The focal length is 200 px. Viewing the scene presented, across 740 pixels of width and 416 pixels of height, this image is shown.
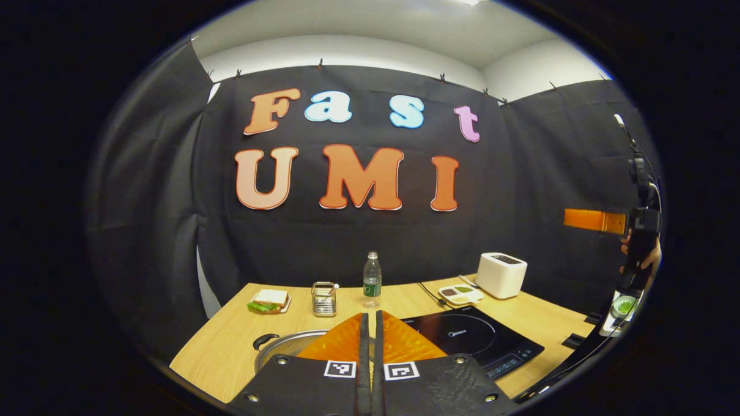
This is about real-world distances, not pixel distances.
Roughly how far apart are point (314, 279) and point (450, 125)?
1.091 m

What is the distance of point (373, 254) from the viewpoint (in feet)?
2.061

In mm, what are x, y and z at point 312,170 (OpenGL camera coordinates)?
(-254, 188, -832)

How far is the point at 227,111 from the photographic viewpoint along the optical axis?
0.713 metres

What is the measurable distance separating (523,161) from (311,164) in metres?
1.153

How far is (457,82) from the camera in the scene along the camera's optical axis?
98.5cm

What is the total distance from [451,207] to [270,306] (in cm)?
86.6

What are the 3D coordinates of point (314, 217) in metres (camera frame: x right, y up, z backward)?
(-0.248, -0.046, -0.839)

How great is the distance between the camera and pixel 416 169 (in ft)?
2.776

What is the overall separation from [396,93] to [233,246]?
4.034 feet

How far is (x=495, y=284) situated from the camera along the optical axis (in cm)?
57.9

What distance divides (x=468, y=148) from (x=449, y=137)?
0.381 feet

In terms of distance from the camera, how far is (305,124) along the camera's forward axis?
822 millimetres

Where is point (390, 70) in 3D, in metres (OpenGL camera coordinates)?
(0.116, 0.918, -0.867)

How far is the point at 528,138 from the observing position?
82.5 centimetres

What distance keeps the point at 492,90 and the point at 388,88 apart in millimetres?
859

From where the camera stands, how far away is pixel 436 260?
2.789 ft

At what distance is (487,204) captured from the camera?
33.54 inches
